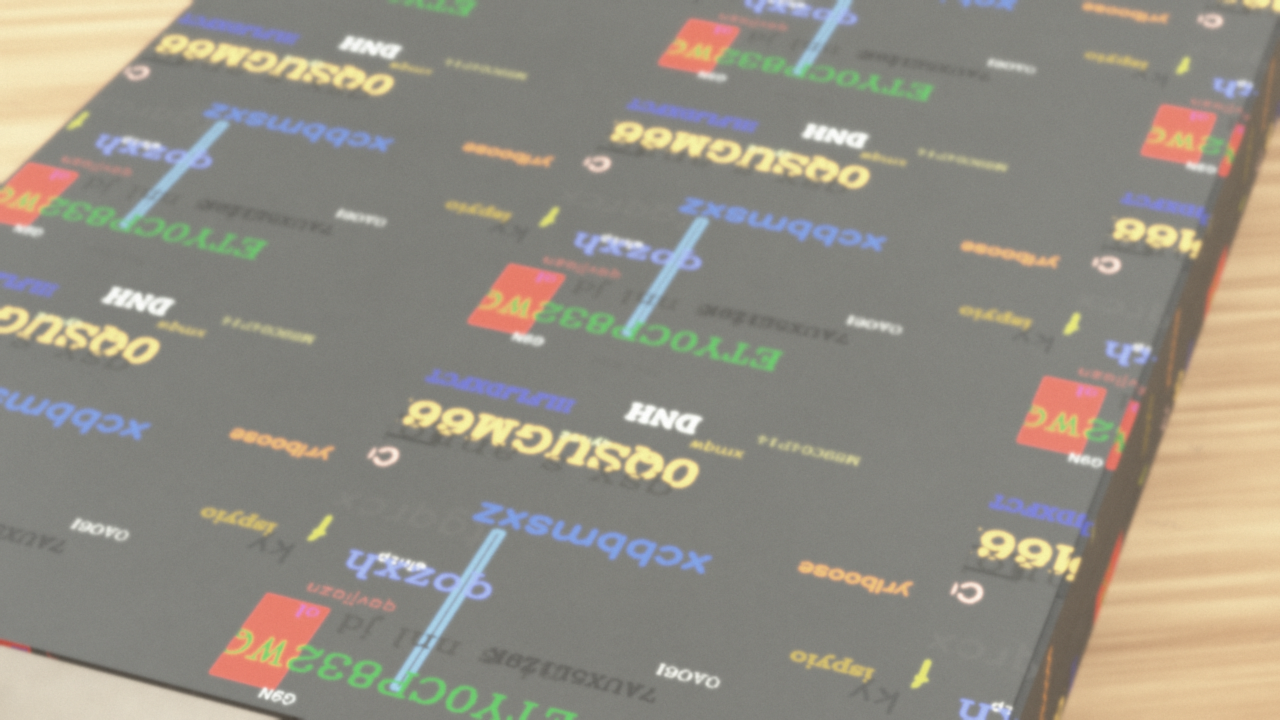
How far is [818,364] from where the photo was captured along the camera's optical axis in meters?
0.361

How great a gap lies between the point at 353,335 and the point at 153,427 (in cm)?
3.0

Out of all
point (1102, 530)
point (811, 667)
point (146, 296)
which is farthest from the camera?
point (146, 296)

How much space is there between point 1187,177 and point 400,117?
0.366ft

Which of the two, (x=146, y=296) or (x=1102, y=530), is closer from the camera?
(x=1102, y=530)

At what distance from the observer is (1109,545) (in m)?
0.357

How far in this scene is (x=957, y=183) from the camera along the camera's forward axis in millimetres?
396

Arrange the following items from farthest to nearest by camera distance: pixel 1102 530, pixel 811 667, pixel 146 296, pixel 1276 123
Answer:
1. pixel 1276 123
2. pixel 146 296
3. pixel 1102 530
4. pixel 811 667

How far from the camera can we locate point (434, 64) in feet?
1.387

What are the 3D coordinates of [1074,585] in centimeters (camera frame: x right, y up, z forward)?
(5.0, -2.6, 33.1)

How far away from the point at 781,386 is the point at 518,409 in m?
0.033

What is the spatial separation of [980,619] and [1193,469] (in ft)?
0.252

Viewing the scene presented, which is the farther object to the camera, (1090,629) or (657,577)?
(1090,629)

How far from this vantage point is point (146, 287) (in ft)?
1.226

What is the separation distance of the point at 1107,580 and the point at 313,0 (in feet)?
0.515

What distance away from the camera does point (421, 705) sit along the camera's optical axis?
30.8 cm

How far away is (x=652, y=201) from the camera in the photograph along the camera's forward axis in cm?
39.2

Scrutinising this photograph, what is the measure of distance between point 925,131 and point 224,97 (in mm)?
101

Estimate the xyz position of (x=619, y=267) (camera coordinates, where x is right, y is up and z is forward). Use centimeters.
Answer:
(-0.3, 1.2, 37.8)

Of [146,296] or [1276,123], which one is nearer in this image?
[146,296]

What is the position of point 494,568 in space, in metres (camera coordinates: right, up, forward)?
(-0.017, -0.024, 0.327)

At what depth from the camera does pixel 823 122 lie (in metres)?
0.410

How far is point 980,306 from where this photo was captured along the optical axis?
37.2 centimetres
